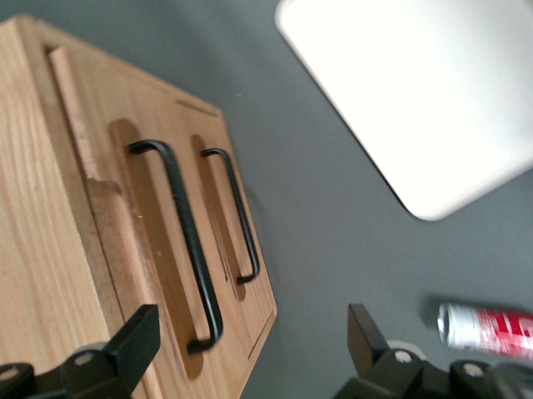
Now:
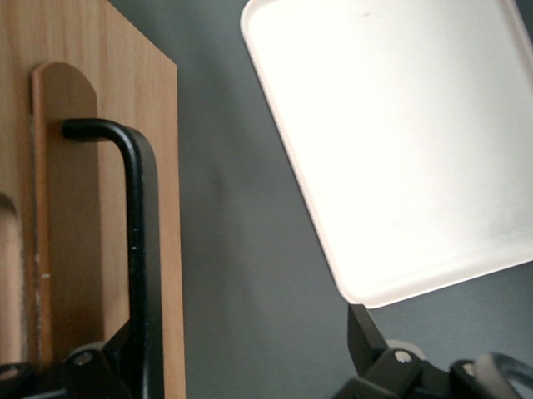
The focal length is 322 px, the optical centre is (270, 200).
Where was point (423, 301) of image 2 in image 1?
[481, 206]
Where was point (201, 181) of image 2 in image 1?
[277, 154]
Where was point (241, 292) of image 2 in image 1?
[328, 234]
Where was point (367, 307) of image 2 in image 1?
[434, 221]
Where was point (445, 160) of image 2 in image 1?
[474, 87]
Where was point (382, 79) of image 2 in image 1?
[407, 34]
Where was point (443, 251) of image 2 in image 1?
[489, 161]
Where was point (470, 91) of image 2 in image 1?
[484, 24]
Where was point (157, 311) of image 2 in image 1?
on the gripper
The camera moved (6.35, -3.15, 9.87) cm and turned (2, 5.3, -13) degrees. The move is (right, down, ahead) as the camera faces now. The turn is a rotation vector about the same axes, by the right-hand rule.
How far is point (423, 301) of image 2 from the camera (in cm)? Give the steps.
Same point in image 1: (481, 206)
Lens distortion: small
With the camera's turn undone = (481, 206) rotated by (-2, -5.3, 13) degrees = (434, 258)
Disparity in y = 258 - 301 = -43 px
Pixels from centre = 258 - 200 = 58 px
Depth = (focal length × move down - pixels from centre × move ahead) / disparity = (322 × (-3.15) - 58 × 9.87) / (-43) = (-1014.3 - 572.46) / (-43) = -1586.76 / (-43) = 36.9 cm
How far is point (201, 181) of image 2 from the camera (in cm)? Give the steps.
Same point in image 1: (277, 154)
Lens distortion: small
With the camera's turn undone = (277, 154) rotated by (-2, -5.3, 13) degrees = (256, 165)
Disparity in x = 256 - 201 = 55 px
Pixels from centre = 256 - 270 = -14 px
Depth = (focal length × move right - pixels from centre × move ahead) / disparity = (322 × 6.35 - (-14) × 9.87) / 55 = (2044.7 - (-138.18)) / 55 = 2182.88 / 55 = 39.7 cm
